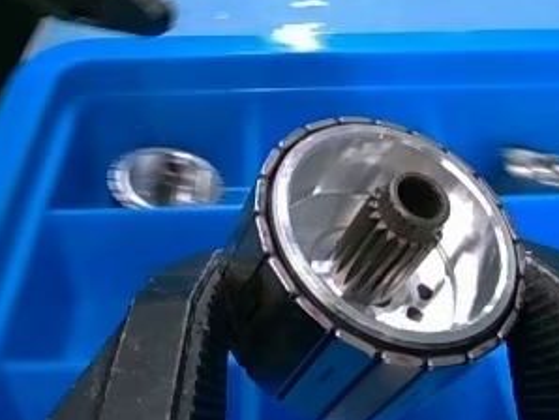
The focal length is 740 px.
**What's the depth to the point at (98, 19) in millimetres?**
100 mm

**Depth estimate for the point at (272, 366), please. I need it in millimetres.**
88 mm

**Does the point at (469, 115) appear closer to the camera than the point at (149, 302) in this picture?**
no

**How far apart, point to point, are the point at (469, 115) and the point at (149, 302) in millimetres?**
166 mm

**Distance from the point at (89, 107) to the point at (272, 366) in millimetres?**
148 mm

